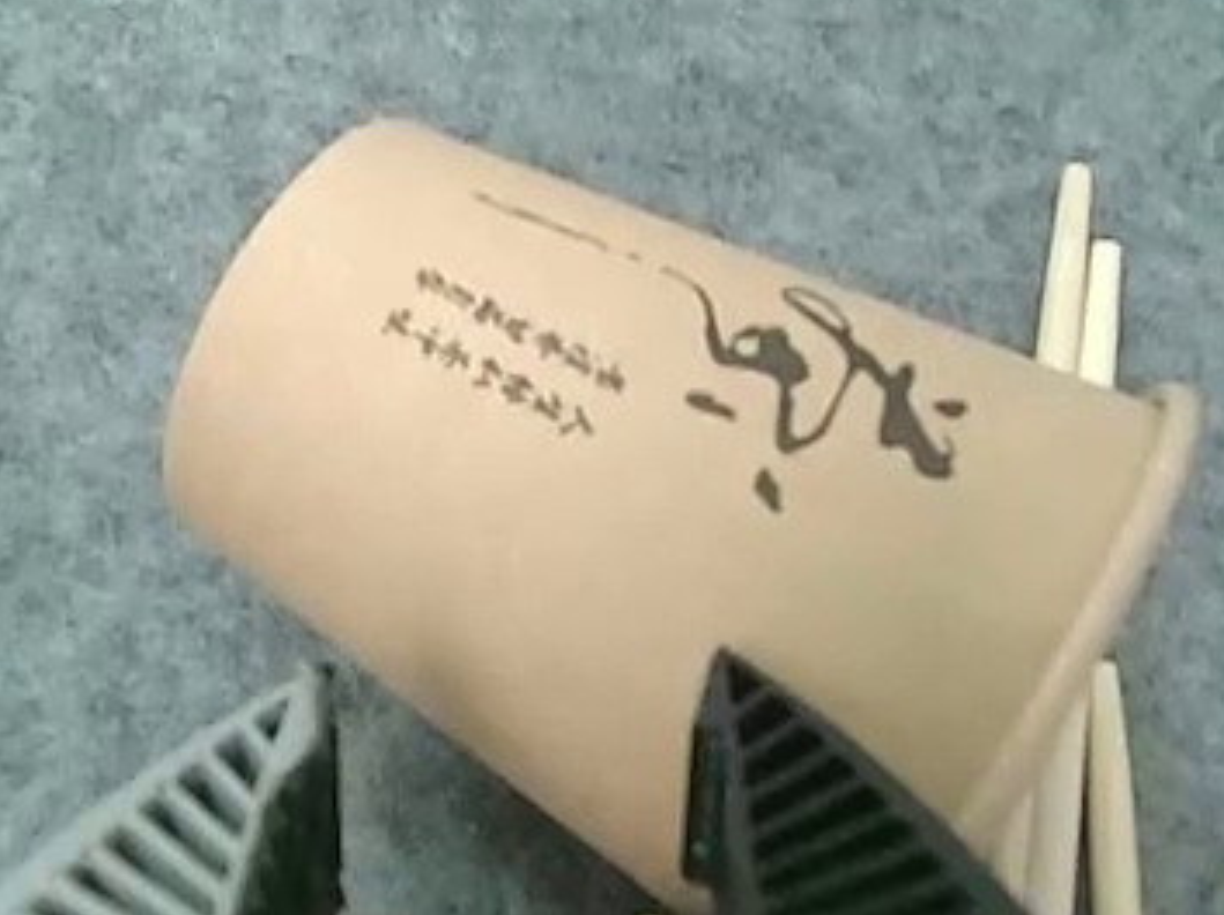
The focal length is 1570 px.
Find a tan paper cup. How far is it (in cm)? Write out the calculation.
Position in the image: (549, 448)
Opposite edges: (177, 387), (1071, 697)
Apparent span = sqrt((1071 - 177)^2 + (697 - 387)^2) = 946 px
Physical span ≈ 9.0 cm
Depth = focal length * physical span / apparent span = 1570 * 9.0 / 946 = 14.9 cm
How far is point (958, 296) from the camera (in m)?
0.229
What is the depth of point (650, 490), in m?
0.140
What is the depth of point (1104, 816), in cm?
18.9
